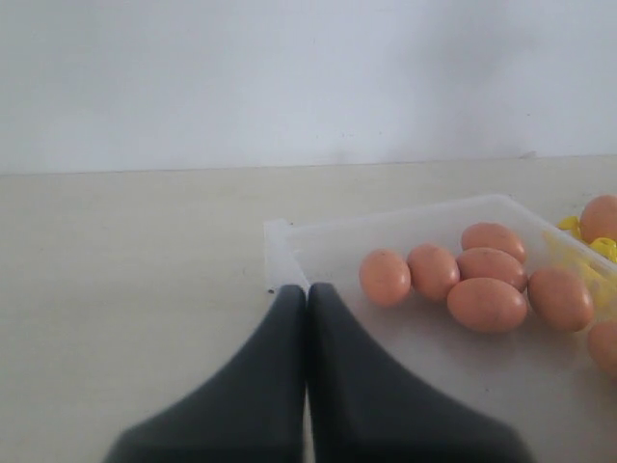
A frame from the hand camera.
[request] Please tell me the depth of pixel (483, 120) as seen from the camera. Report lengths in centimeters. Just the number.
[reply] 68.8
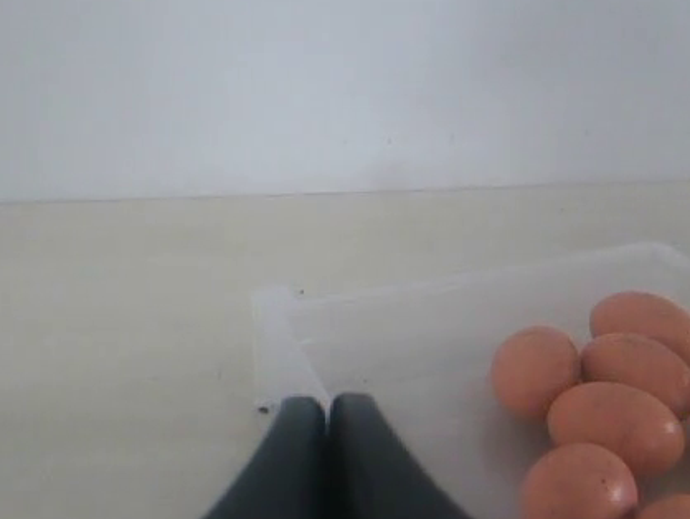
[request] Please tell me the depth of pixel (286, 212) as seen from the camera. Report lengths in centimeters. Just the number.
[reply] 67.0
